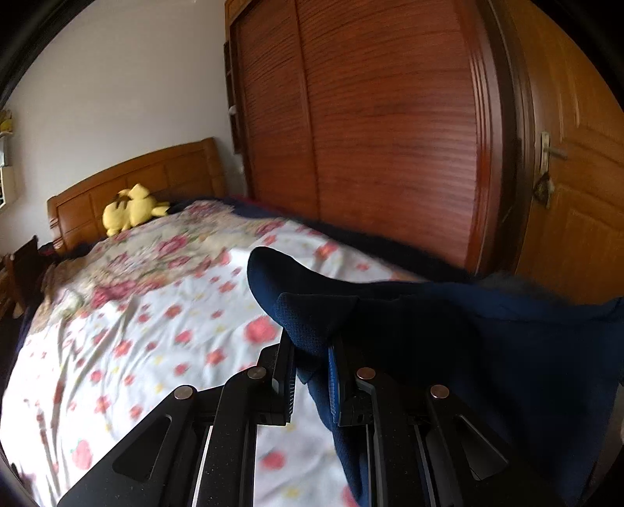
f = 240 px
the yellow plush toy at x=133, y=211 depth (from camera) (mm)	1175
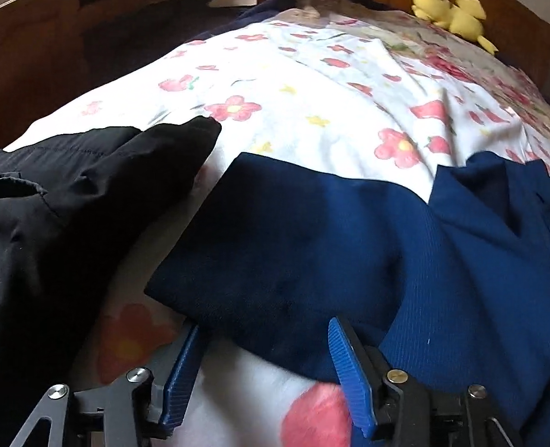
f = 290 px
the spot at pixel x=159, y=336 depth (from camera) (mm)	109
